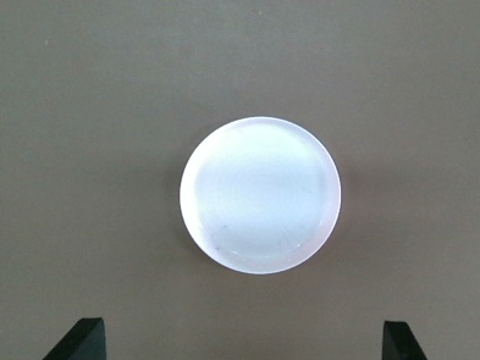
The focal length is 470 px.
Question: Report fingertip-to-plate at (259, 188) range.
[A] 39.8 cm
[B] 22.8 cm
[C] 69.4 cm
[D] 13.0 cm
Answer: [A]

